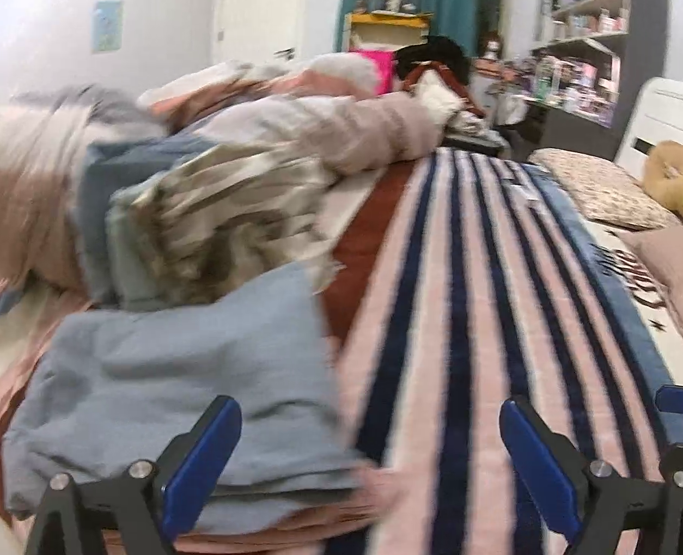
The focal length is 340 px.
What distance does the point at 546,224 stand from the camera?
672 mm

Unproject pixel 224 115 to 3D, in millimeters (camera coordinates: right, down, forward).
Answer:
(-222, -305, 546)

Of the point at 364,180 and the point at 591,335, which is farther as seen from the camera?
the point at 364,180

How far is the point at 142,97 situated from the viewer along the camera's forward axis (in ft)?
1.668

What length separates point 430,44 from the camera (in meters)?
1.668

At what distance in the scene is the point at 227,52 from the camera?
2.649 metres

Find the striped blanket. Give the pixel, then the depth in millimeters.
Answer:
[482, 319], 394 millimeters

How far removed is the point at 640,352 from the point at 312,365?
0.477 metres

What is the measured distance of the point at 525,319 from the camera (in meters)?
0.395

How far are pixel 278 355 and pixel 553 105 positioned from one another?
157.0 cm

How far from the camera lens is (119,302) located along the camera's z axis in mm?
322

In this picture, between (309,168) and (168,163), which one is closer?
(168,163)

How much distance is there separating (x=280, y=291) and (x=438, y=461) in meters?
0.188

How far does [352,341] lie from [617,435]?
0.317 m

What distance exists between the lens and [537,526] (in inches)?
6.85

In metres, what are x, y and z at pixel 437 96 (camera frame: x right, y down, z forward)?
(0.521, -1.055, 1.663)

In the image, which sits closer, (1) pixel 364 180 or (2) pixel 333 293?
(2) pixel 333 293

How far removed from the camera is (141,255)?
0.940ft

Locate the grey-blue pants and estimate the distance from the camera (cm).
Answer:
[178, 379], 20.8 cm

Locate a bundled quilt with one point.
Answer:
(25, 178)
